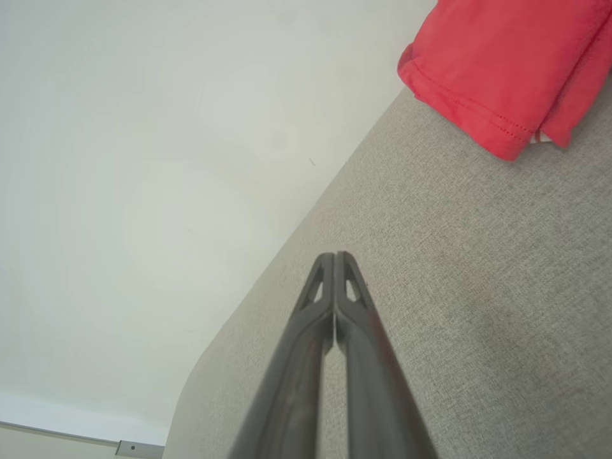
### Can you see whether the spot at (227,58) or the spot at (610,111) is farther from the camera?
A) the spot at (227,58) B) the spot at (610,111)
A

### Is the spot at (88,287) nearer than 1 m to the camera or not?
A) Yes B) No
A

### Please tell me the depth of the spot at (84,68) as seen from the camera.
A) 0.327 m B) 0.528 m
B

